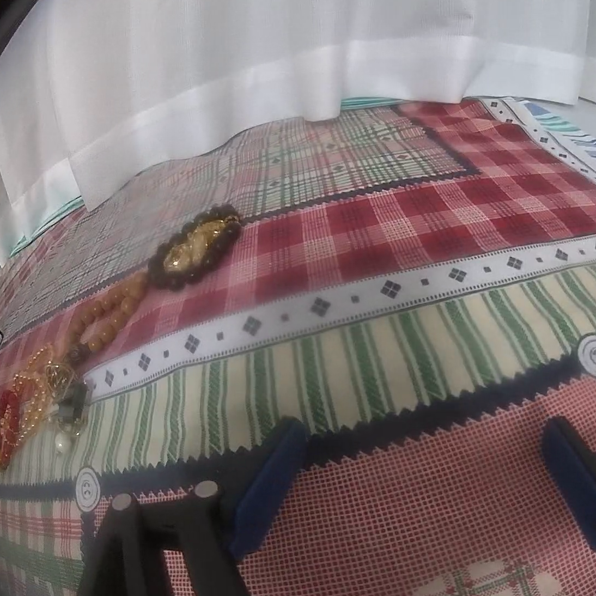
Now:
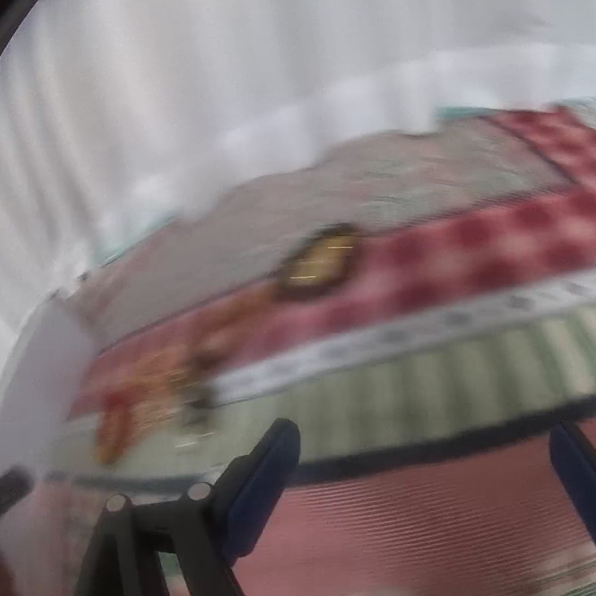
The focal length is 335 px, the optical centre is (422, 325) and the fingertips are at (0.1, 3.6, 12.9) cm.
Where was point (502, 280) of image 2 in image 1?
[380, 265]
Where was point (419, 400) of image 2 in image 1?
[274, 394]
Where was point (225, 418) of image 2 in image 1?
[94, 416]
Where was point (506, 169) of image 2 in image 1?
[404, 155]
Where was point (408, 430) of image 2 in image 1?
[262, 429]
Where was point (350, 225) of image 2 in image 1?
[230, 208]
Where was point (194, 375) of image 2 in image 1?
[70, 370]
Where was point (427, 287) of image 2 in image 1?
[301, 273]
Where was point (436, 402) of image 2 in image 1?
[291, 397]
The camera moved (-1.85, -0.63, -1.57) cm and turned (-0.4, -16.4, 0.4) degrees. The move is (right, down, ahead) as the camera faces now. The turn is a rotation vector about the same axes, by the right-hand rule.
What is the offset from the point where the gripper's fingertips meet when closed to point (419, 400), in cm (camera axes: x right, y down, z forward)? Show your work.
In image 1: (274, 394)
Lens distortion: too large to triangulate
Estimated depth ≈ 14.5 cm
Right of the camera = (x - centre x) · depth / focal length = (419 - 422) · 14.5 / 335 = -0.1 cm
Down from the camera = (y - centre y) · depth / focal length = (400 - 325) · 14.5 / 335 = 3.2 cm
From the fingertips = (right, down, depth) - fingertips = (-0.1, 3.2, 14.5) - (0.1, 3.6, 12.9) = (-0.2, -0.4, 1.6) cm
If I closed now, would that point be between the fingertips? no
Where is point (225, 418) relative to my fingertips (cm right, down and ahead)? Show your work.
In image 1: (94, 416)
Lens distortion: too large to triangulate
Estimated depth ≈ 16.2 cm
Right of the camera ≈ -11.3 cm
Down from the camera ≈ 5.3 cm
From the fingertips = (right, down, depth) - fingertips = (-11.3, 5.3, 16.2) - (0.1, 3.6, 12.9) = (-11.4, 1.7, 3.3) cm
If I closed now, would that point be between the fingertips? no
